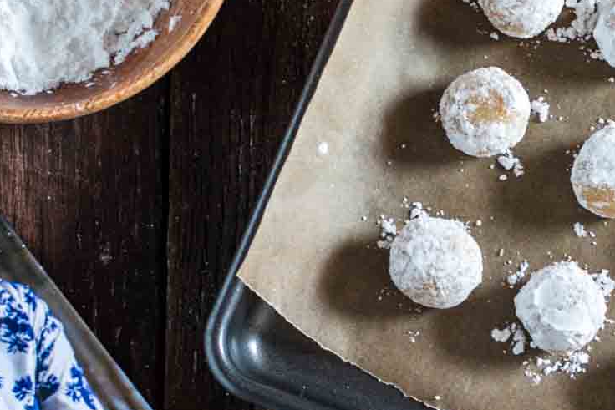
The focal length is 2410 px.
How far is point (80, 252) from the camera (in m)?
0.928
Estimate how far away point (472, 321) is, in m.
0.889
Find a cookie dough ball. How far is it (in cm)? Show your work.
Pixel: (435, 262)
Opposite edges: (403, 226), (466, 296)
Size in pixels = sqrt((466 - 403)^2 + (296 - 226)^2) = 94 px
True size ≈ 3.4 cm
Distance = focal length * true size / size in pixels = 2410 * 3.4 / 94 = 87.2 cm
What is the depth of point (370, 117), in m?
0.890
